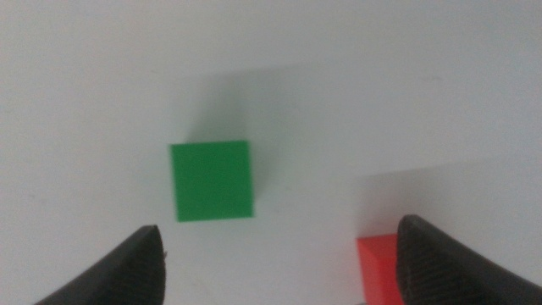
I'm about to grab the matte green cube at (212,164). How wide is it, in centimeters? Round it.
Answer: around 5 centimeters
